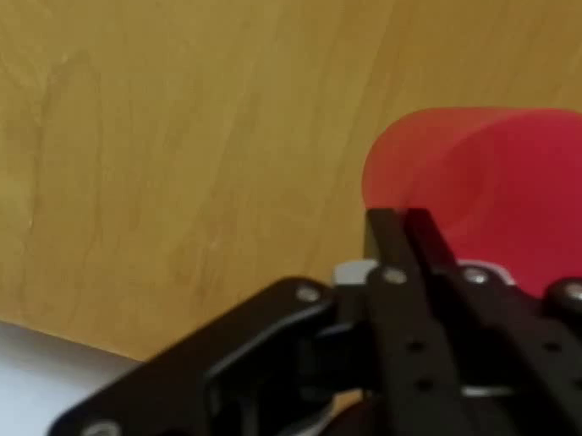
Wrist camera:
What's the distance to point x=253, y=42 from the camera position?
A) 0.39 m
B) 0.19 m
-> A) 0.39 m
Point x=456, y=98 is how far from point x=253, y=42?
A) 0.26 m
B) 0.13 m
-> B) 0.13 m
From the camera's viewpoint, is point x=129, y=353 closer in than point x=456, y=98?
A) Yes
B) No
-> B) No
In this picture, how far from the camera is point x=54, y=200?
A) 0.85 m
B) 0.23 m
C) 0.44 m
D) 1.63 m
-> C) 0.44 m
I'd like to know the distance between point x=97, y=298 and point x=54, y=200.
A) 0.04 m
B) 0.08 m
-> B) 0.08 m
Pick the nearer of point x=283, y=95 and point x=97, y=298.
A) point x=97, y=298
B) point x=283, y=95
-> B) point x=283, y=95
